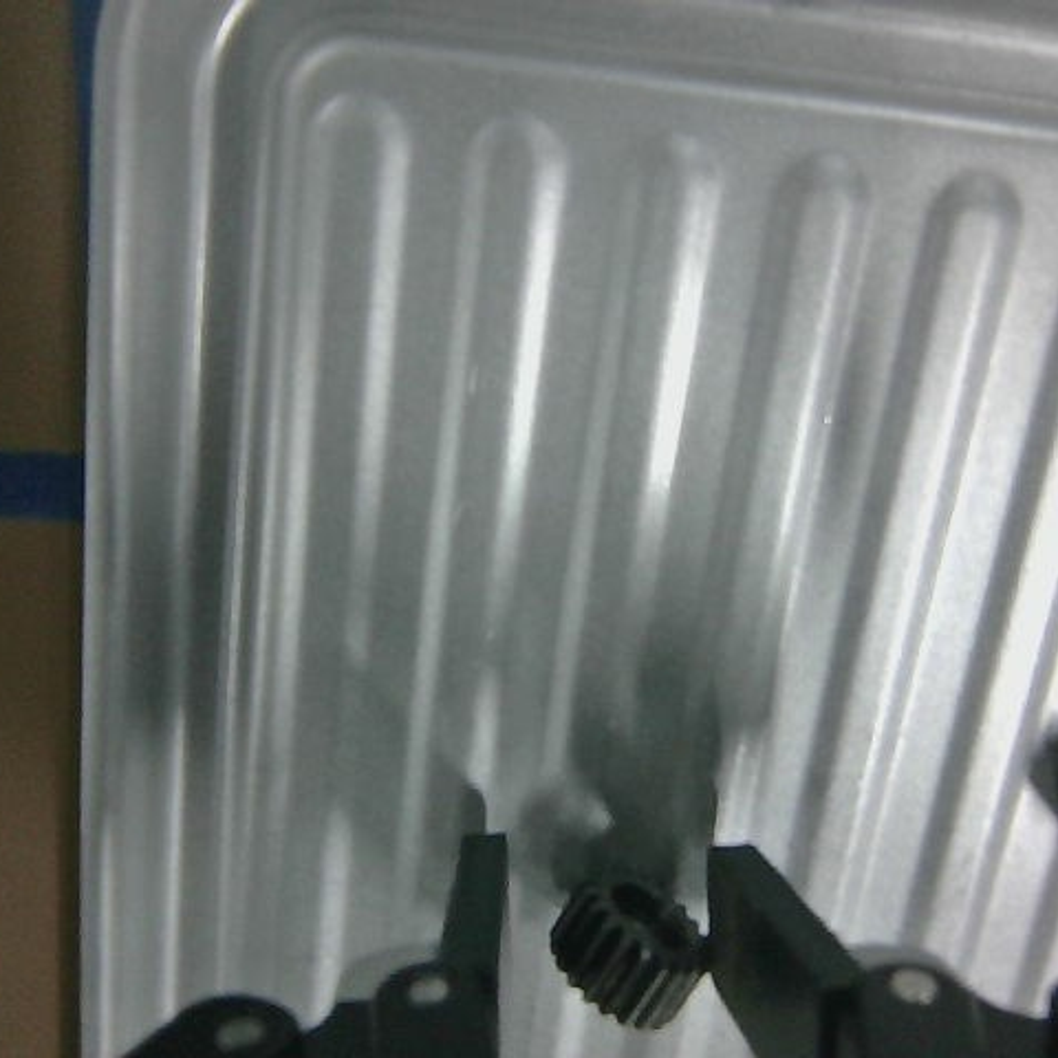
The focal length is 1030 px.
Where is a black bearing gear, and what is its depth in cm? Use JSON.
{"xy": [624, 948], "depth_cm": 14.2}
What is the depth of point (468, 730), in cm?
15.2
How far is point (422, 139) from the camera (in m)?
0.132
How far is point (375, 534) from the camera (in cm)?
14.5
